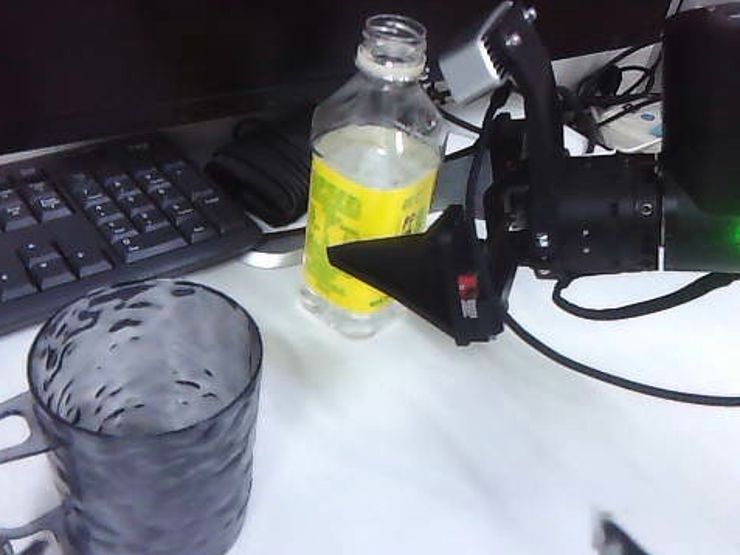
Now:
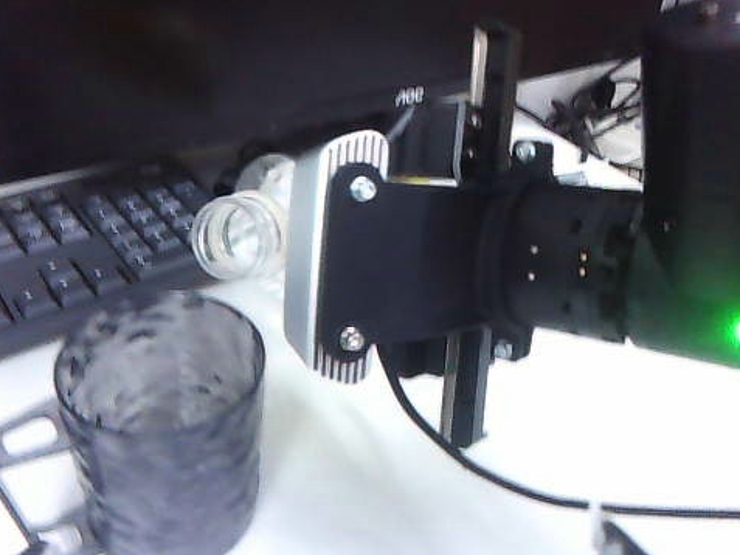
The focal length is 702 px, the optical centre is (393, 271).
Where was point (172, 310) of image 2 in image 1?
[160, 297]
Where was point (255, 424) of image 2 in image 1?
[249, 423]
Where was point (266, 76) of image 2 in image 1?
[264, 49]
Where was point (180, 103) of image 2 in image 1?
[172, 74]
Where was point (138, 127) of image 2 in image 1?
[126, 100]
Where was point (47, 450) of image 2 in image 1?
[19, 450]
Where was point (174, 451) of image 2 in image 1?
[160, 455]
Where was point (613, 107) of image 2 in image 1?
[619, 95]
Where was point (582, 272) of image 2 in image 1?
moved
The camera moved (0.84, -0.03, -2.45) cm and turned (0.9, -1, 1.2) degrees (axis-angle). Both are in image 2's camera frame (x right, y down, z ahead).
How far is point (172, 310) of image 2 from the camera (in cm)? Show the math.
Match in image 1: (160, 297)
Lens distortion: small
Without the rotation = (160, 297) rotated by (-0.9, 1, -1.2) degrees = (174, 313)
Disparity in y = 313 - 310 = 3 px, too small to triangulate
Estimated depth ≈ 30.7 cm
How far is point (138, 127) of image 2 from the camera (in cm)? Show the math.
Match in image 1: (126, 100)
Lens distortion: small
Without the rotation = (126, 100) rotated by (-0.9, 1, -1.2) degrees = (138, 118)
Disparity in y = 118 - 127 = -9 px, too small to triangulate
Estimated depth ≈ 40.3 cm
